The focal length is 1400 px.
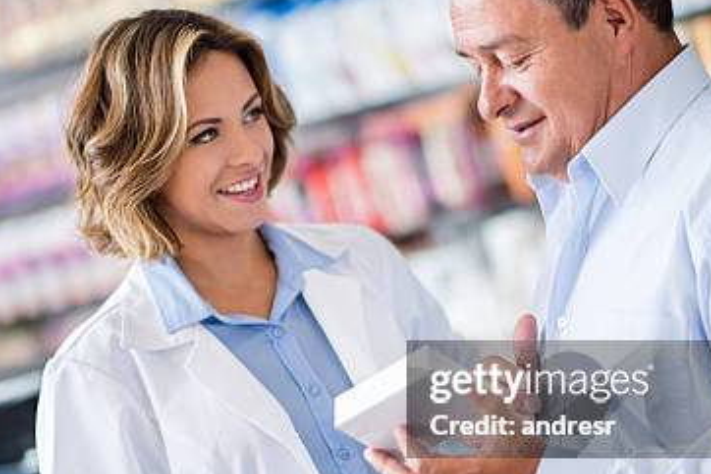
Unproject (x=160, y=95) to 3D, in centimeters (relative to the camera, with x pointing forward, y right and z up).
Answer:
(194, -27, 20)

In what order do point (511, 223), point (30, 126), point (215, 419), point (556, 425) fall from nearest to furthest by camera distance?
point (556, 425)
point (215, 419)
point (511, 223)
point (30, 126)

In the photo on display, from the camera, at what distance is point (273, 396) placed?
1909 millimetres

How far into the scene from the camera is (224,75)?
2015 millimetres

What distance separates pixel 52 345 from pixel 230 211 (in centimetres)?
363

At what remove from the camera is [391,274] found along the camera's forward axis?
2.17 metres

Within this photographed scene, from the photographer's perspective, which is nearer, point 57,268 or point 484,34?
point 484,34

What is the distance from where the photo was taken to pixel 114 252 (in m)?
2.10

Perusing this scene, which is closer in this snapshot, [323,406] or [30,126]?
[323,406]

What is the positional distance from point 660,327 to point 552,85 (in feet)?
1.07

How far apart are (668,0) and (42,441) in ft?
3.24

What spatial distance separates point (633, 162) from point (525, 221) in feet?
8.84

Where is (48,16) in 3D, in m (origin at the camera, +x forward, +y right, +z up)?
(5.02, -1.11, 0.79)

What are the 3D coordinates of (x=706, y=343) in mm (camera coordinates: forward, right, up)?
(1545, 384, -116)

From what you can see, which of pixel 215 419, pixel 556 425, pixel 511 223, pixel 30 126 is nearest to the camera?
pixel 556 425

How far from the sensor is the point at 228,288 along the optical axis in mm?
2044

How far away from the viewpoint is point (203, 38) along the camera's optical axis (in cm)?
200

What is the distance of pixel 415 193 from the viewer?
4488 millimetres

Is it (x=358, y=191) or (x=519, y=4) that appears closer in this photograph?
(x=519, y=4)

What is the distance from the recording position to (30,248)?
17.5ft

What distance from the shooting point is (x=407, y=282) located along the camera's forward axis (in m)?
2.21

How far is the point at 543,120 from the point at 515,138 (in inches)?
2.4

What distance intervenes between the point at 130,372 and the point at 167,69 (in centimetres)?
42
